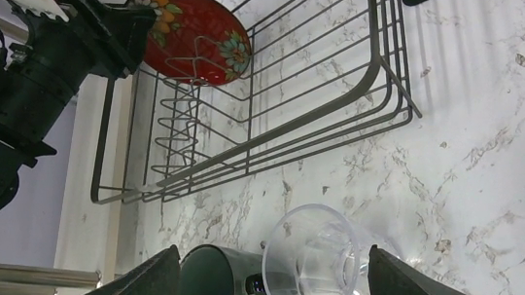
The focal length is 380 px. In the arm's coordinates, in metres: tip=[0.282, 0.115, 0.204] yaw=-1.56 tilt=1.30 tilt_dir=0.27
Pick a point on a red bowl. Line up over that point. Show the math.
Red bowl: pixel (198, 43)
Spot straight below the gripper: (446, 294)
Offset right in the image ≈ -0.230 m
Offset up in the image ≈ 0.321 m
Image right, in the arm's axes = (cos(yaw), sin(yaw)) = (cos(-1.56), sin(-1.56)) = (0.011, -1.000)
Image up, in the arm's axes = (-sin(yaw), cos(yaw)) = (1.000, 0.011)
Move = offset right * image right + offset up * image up = -0.230 * (0.011, -1.000) + 0.321 * (1.000, 0.011) = (0.318, 0.234) m
Goal = tip + move = (0.282, 0.115) + (0.318, 0.234) = (0.600, 0.349) m
Distance to move = sqrt(0.318^2 + 0.234^2) = 0.395 m
Lined up already (within 0.02 m)? 0.395 >= 0.02, so no
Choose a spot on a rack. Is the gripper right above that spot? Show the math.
Rack: pixel (324, 87)
Spot straight below the gripper: (446, 294)
Offset right in the image ≈ -0.093 m
Offset up in the image ≈ 0.226 m
Image right, in the arm's axes = (cos(yaw), sin(yaw)) = (cos(-1.56), sin(-1.56)) = (0.011, -1.000)
Image up, in the arm's axes = (-sin(yaw), cos(yaw)) = (1.000, 0.011)
Move = offset right * image right + offset up * image up = -0.093 * (0.011, -1.000) + 0.226 * (1.000, 0.011) = (0.225, 0.095) m
Goal = tip + move = (0.282, 0.115) + (0.225, 0.095) = (0.507, 0.210) m
Distance to move = sqrt(0.225^2 + 0.095^2) = 0.244 m
Lined up (within 0.02 m)? 0.244 >= 0.02, so no
